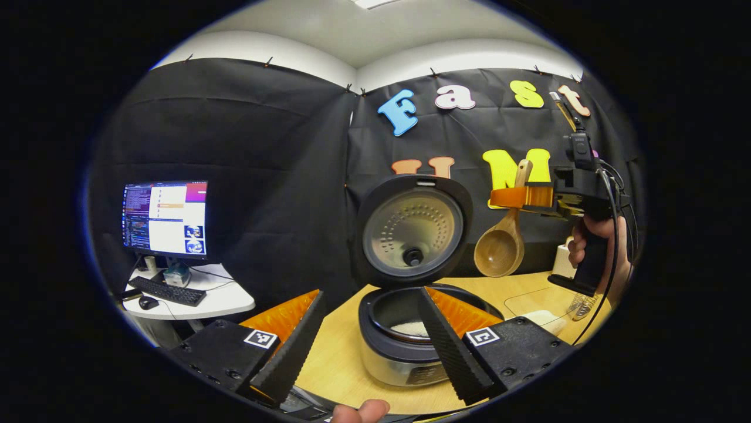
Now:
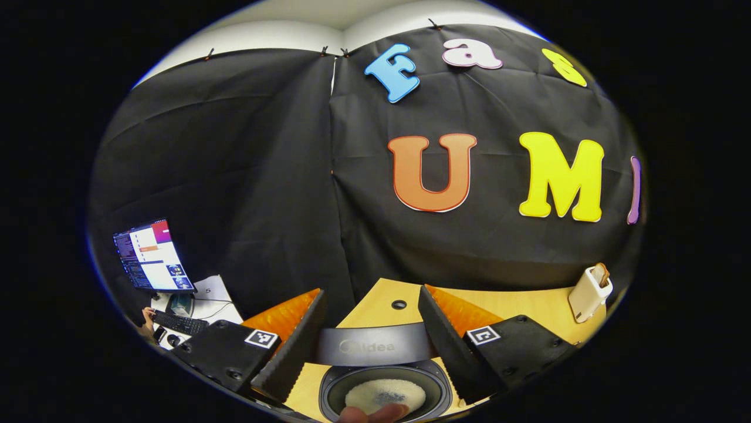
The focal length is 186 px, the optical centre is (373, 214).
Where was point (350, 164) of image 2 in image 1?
[360, 179]
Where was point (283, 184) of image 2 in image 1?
[305, 188]
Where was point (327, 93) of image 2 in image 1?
[347, 124]
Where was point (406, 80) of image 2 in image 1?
[408, 119]
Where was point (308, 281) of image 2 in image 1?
[310, 278]
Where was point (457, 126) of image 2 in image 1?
[441, 151]
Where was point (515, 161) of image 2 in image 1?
[480, 171]
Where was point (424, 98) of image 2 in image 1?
[419, 132]
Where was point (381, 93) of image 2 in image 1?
[388, 128]
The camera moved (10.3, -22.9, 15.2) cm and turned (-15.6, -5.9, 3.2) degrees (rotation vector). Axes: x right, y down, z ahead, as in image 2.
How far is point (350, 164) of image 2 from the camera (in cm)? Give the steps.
Match in image 1: (360, 179)
Lens distortion: too large to triangulate
Depth ≈ 73.8 cm
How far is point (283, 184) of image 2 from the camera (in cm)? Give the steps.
Match in image 1: (305, 188)
Lens distortion: too large to triangulate
Depth ≈ 68.7 cm
